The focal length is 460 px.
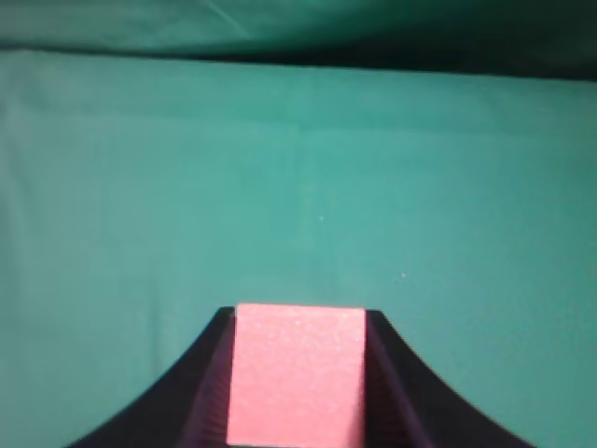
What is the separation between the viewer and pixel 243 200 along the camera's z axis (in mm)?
318

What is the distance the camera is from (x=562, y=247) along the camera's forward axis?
11.57 inches

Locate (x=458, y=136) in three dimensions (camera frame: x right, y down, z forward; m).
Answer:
(0.111, -0.050, 0.324)

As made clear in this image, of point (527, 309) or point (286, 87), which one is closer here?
point (527, 309)

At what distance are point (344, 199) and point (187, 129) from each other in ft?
0.42

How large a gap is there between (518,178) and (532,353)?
0.368 ft

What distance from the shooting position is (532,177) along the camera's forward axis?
310mm

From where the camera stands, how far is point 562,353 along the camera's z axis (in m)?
0.27

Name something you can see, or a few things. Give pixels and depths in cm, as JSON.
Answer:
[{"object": "pink cube", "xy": [296, 373], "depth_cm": 10.6}]

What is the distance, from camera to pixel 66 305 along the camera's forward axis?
30.4cm

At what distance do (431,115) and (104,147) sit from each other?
242 millimetres

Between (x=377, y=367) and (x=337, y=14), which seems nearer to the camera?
(x=377, y=367)

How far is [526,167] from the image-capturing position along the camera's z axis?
0.31 metres

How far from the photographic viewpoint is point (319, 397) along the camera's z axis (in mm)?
105

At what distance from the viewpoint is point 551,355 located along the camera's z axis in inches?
10.77

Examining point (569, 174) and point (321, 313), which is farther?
point (569, 174)

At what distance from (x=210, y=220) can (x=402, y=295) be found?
0.14m

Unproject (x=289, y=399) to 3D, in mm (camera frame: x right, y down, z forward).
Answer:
(-2, 44, 105)
